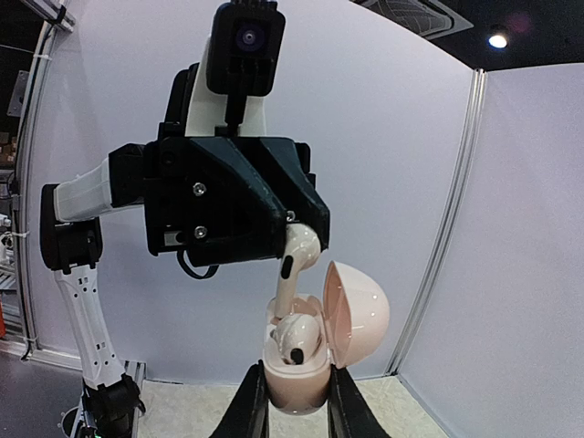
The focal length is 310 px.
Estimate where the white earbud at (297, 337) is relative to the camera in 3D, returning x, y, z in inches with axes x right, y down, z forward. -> (0.0, 1.3, 3.2)
